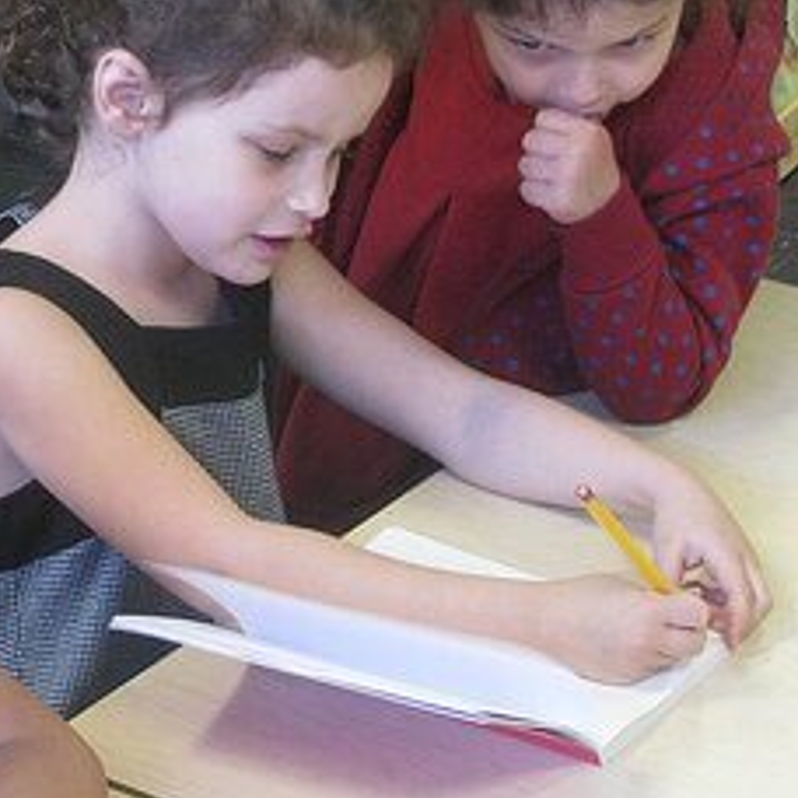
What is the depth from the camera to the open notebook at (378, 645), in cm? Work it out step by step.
Edges: (165, 571), (669, 711)
True size across the line of sight ≈ 27.0 cm
Apparent size = √((669 - 165)² + (711 - 571)²) = 523 px
Focal length ≈ 2620 px
Distance = focal length · true size / apparent size = 2620 · 27.0 / 523 = 135.3 cm
